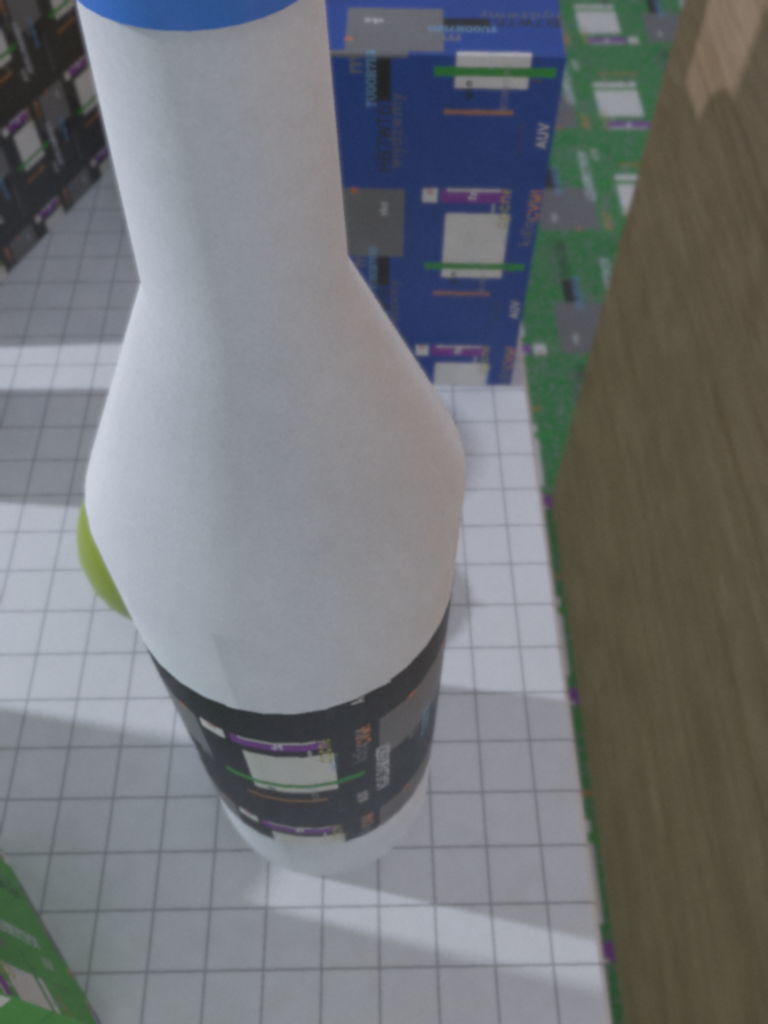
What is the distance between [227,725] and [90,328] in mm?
311

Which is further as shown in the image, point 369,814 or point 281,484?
point 369,814

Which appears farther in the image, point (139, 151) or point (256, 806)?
point (256, 806)

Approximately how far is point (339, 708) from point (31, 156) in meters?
0.387

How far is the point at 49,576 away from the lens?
38.8cm

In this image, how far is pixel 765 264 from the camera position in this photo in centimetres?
63.5

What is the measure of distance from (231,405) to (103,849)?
9.47 inches

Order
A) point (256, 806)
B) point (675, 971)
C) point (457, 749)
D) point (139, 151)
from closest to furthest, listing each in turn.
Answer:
point (139, 151) → point (256, 806) → point (457, 749) → point (675, 971)

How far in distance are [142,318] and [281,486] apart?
3.4cm

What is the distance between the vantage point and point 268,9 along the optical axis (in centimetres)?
10.0

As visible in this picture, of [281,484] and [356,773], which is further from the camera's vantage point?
[356,773]

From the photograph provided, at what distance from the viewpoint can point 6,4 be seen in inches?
16.64

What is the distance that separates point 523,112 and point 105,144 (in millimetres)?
290

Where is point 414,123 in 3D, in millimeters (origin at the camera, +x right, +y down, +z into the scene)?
(11, -136, 330)

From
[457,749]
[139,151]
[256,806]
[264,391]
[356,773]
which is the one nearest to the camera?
[139,151]

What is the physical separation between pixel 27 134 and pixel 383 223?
0.213 metres

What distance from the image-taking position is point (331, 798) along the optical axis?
0.823ft

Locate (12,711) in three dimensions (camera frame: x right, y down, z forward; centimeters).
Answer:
(-14.1, 7.6, 35.6)

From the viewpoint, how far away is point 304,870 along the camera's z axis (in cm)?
31.8

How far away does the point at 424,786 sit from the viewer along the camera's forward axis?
0.322m

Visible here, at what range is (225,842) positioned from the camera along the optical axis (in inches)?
12.96

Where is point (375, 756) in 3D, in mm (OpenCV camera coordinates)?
(-2, 62, 236)

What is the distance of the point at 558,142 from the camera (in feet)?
6.192
